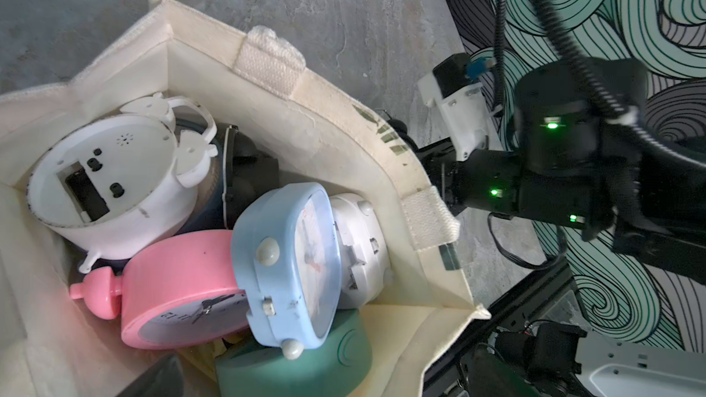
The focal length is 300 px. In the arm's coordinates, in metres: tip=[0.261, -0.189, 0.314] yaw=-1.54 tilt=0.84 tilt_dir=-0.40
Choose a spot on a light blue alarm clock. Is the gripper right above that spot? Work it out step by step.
Light blue alarm clock: at (286, 257)
Spot straight below the gripper: (260, 324)
Offset right in the image ≈ 0.005 m
Offset up in the image ≈ 0.035 m
Image right, in the arm's axes = (cos(yaw), sin(yaw)) = (cos(-1.54), sin(-1.54)) = (0.031, -1.000)
Image up, in the arm's axes = (-sin(yaw), cos(yaw)) = (1.000, 0.031)
Move = offset right × image right + offset up × image up = 0.005 × (0.031, -1.000) + 0.035 × (1.000, 0.031) = (0.035, -0.004) m
New position = tip + move = (0.261, -0.189) + (0.035, -0.004) = (0.296, -0.193) m
Distance to move = √(0.035² + (-0.004)²) = 0.035 m
Lined up (within 0.02 m)? 0.035 ≥ 0.02, so no
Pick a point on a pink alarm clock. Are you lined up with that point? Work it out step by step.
Pink alarm clock: at (177, 295)
Spot straight below the gripper: (260, 324)
Offset right in the image ≈ -0.048 m
Offset up in the image ≈ 0.015 m
Image right, in the arm's axes = (cos(yaw), sin(yaw)) = (cos(-1.54), sin(-1.54)) = (0.031, -1.000)
Image up, in the arm's axes = (-sin(yaw), cos(yaw)) = (1.000, 0.031)
Move = offset right × image right + offset up × image up = -0.048 × (0.031, -1.000) + 0.015 × (1.000, 0.031) = (0.014, 0.048) m
New position = tip + move = (0.261, -0.189) + (0.014, 0.048) = (0.275, -0.141) m
Distance to move = √(0.014² + 0.048²) = 0.050 m
Lined up (within 0.02 m)? 0.050 ≥ 0.02, so no
